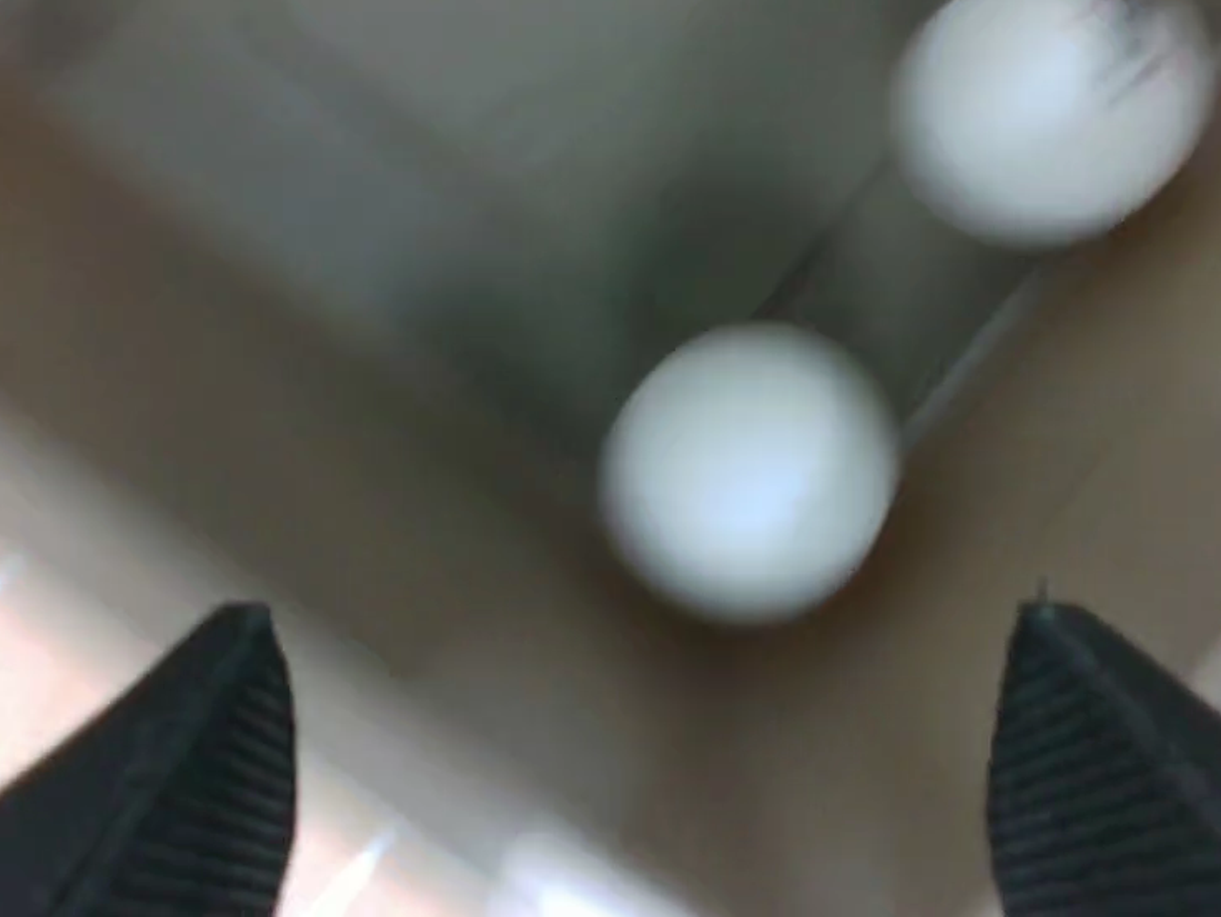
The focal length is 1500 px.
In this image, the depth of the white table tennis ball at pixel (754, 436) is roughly 21.7 centimetres.
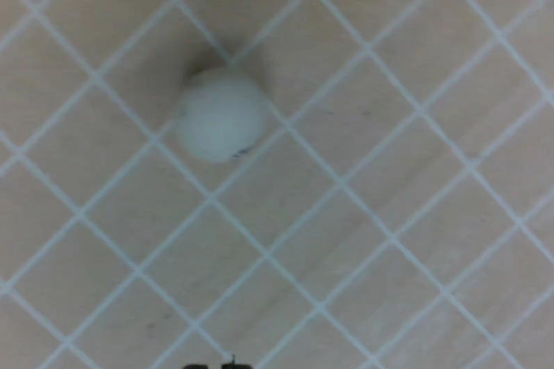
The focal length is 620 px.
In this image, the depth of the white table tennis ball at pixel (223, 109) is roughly 25.0 centimetres.
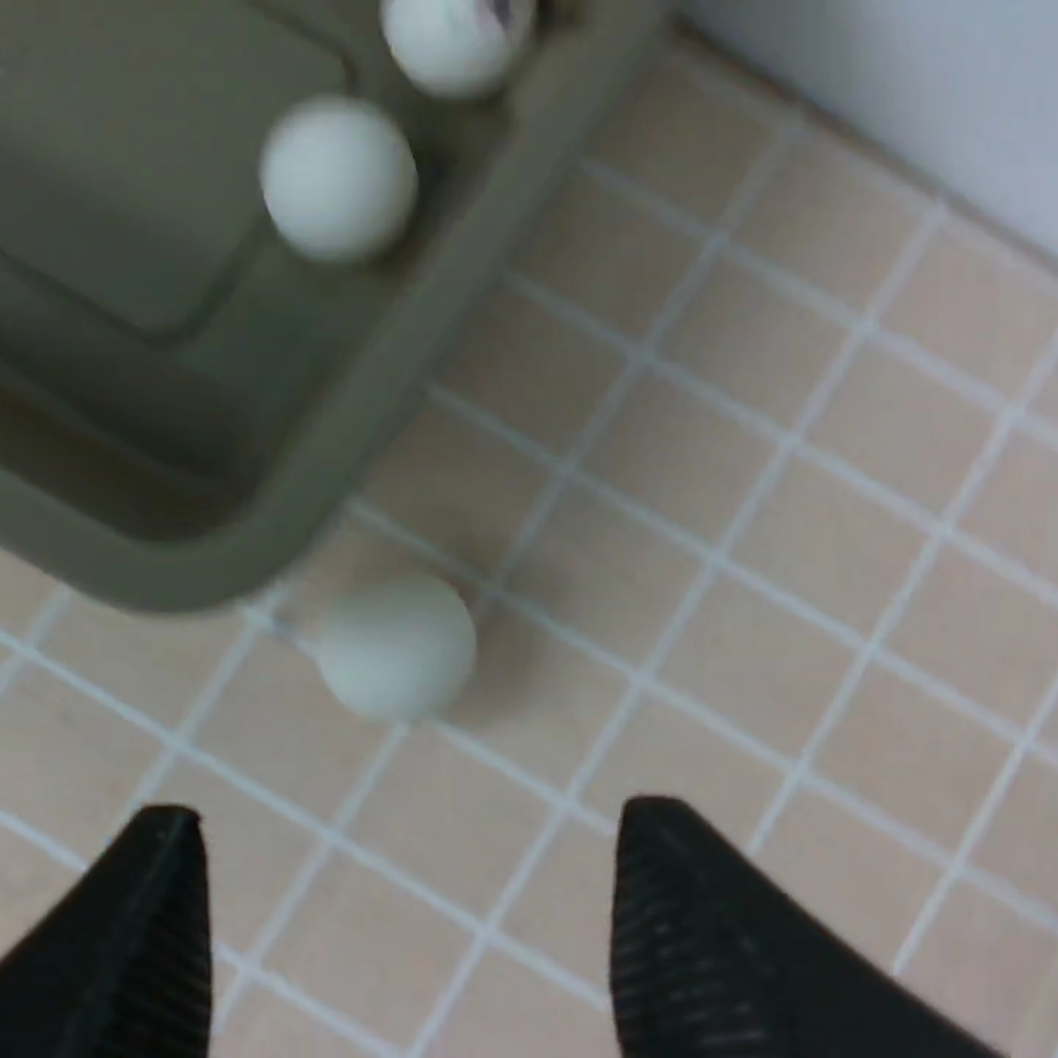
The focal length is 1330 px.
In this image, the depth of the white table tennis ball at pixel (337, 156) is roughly 33.2 centimetres.
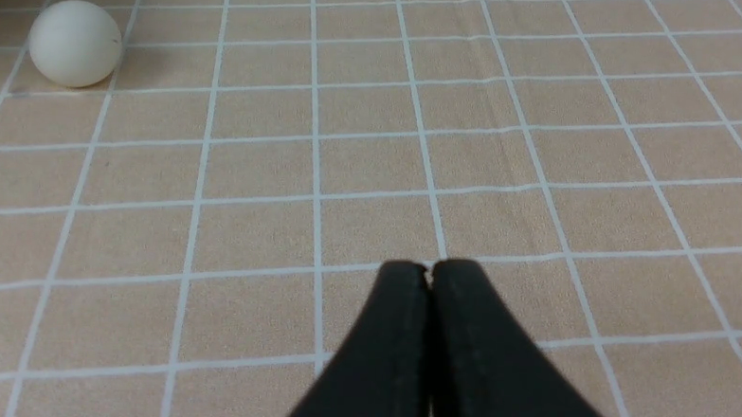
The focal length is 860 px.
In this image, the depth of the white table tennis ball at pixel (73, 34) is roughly 39.2 centimetres.
